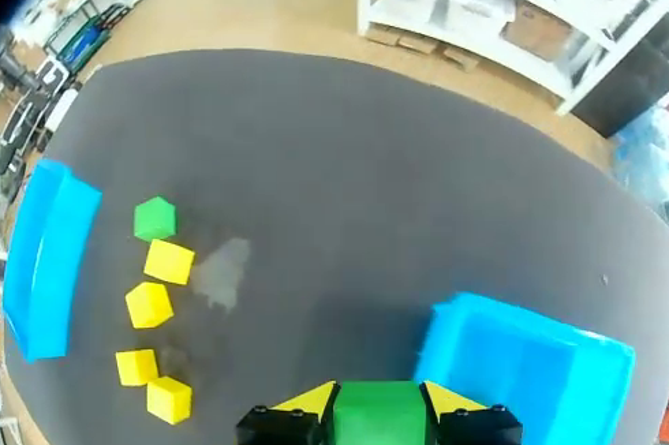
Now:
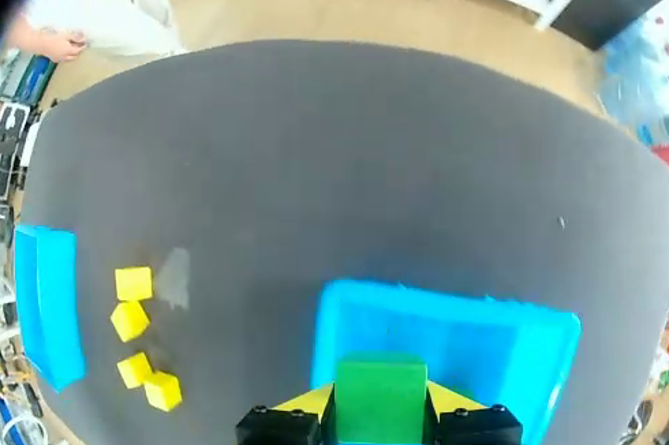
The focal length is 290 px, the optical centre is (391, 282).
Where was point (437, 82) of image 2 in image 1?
[517, 144]
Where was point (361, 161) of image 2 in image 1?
[454, 197]
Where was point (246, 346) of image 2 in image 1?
[299, 363]
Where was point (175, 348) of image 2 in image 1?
[197, 354]
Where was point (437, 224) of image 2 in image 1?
[514, 266]
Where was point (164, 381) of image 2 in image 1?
[175, 388]
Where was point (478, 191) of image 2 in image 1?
[546, 242]
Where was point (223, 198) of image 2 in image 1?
[306, 199]
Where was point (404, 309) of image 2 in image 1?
[521, 322]
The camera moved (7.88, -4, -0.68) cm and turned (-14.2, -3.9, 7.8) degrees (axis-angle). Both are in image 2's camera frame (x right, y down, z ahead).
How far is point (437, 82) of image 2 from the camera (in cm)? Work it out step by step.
Match in image 1: (517, 144)
Lens distortion: too large to triangulate
Depth ≈ 20.2 cm
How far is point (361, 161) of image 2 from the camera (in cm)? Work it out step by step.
Match in image 1: (454, 197)
Lens distortion: too large to triangulate
Depth ≈ 21.2 cm
